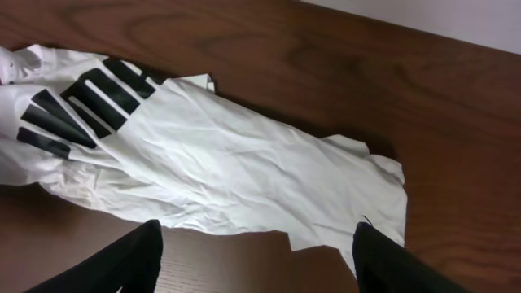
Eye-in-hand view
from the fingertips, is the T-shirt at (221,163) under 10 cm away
No.
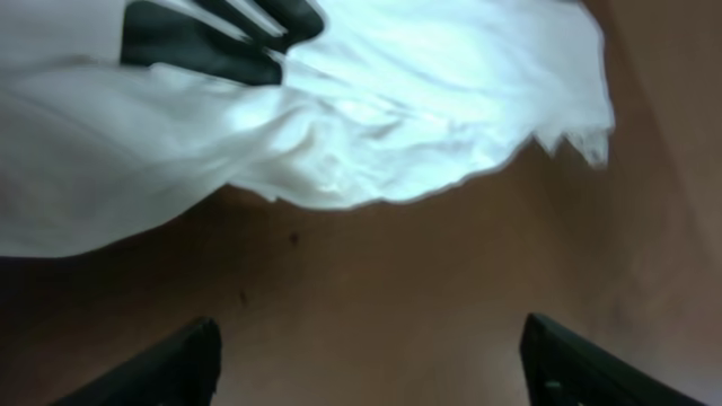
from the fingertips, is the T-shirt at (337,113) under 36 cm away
Yes.
